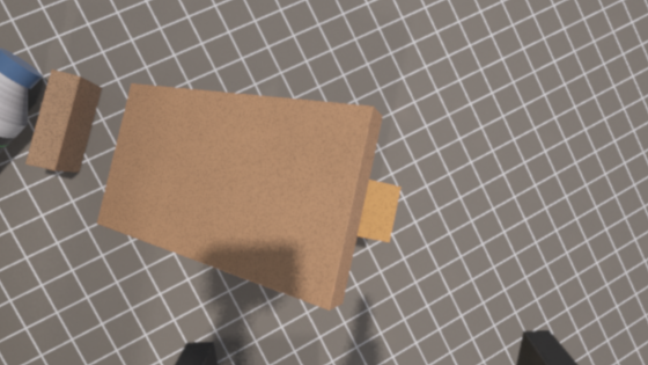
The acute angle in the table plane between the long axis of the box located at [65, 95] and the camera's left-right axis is 77 degrees.
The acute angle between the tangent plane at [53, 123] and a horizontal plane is 0 degrees.
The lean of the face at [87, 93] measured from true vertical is 0 degrees.
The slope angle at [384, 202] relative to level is 0 degrees.
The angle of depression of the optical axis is 84 degrees.
